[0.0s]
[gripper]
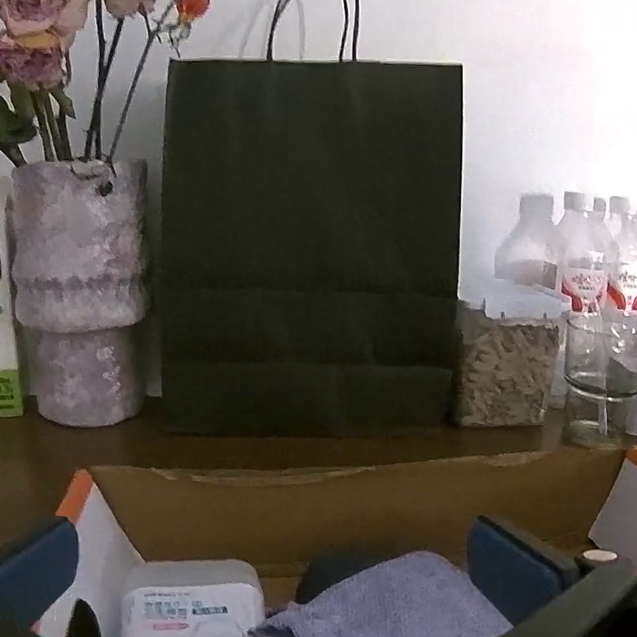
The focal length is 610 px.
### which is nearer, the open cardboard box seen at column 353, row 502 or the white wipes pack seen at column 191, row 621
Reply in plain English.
The white wipes pack is the nearer one.

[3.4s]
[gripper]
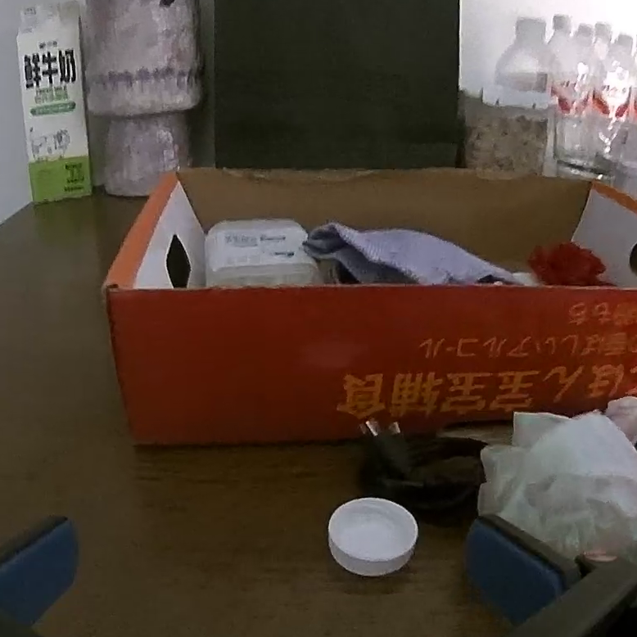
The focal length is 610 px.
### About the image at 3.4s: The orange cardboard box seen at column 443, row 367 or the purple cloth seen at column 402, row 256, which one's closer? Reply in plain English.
The orange cardboard box is in front.

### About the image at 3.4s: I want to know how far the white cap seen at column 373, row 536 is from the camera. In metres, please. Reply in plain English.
That's 0.198 meters.

